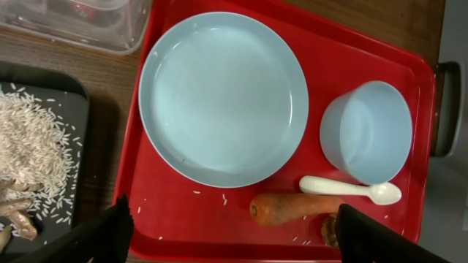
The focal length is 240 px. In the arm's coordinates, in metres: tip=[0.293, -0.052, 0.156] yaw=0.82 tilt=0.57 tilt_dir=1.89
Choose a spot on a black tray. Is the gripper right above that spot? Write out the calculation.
Black tray: at (73, 102)
Where the gripper would land: (188, 170)
Offset right in the picture ≈ -0.109 m
Offset up in the picture ≈ 0.067 m
Picture right, in the arm's axes = (cos(yaw), sin(yaw)) = (cos(0.82), sin(0.82)) = (0.682, 0.731)
Picture up, in the arm's axes = (-sin(yaw), cos(yaw)) = (-0.731, 0.682)
Move = offset right × picture right + offset up × picture up = -0.109 × (0.682, 0.731) + 0.067 × (-0.731, 0.682) = (-0.123, -0.034) m
New position = tip + move = (0.293, -0.052) + (-0.123, -0.034) = (0.170, -0.086) m
Length of the move = √((-0.123)² + (-0.034)²) = 0.128 m
Lined up (within 0.02 m)? 0.128 ≥ 0.02, so no
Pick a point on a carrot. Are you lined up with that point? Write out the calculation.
Carrot: at (293, 207)
Where the gripper would land: (188, 170)
Offset right in the picture ≈ 0.112 m
Offset up in the picture ≈ -0.041 m
Picture right, in the arm's axes = (cos(yaw), sin(yaw)) = (cos(0.82), sin(0.82)) = (0.682, 0.731)
Picture up, in the arm's axes = (-sin(yaw), cos(yaw)) = (-0.731, 0.682)
Move = offset right × picture right + offset up × picture up = 0.112 × (0.682, 0.731) + (-0.041) × (-0.731, 0.682) = (0.106, 0.054) m
New position = tip + move = (0.293, -0.052) + (0.106, 0.054) = (0.399, 0.002) m
Length of the move = √(0.106² + 0.054²) = 0.119 m
Lined up (within 0.02 m)? 0.119 ≥ 0.02, so no
